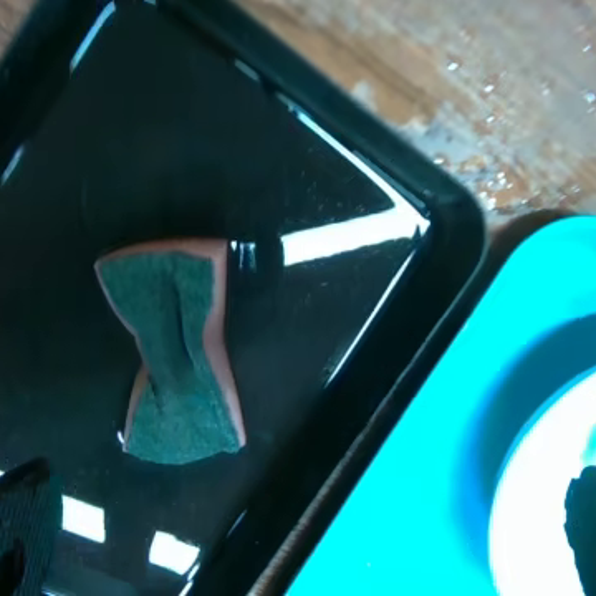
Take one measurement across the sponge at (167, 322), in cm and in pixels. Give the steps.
Actual size ≈ 9.3 cm
Edges: (160, 242), (180, 463)
Size in the image = √((180 - 160)² + (463 - 242)²) = 222 px
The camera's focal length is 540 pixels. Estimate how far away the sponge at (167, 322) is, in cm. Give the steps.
Depth = focal length × actual size / size in the image = 540 × 9.3 / 222 = 22.6 cm
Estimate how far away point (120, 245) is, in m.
0.229
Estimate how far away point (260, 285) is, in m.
0.246
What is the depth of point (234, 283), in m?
0.244
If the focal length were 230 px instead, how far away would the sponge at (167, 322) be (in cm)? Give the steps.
Depth = focal length × actual size / size in the image = 230 × 9.3 / 222 = 9.6 cm
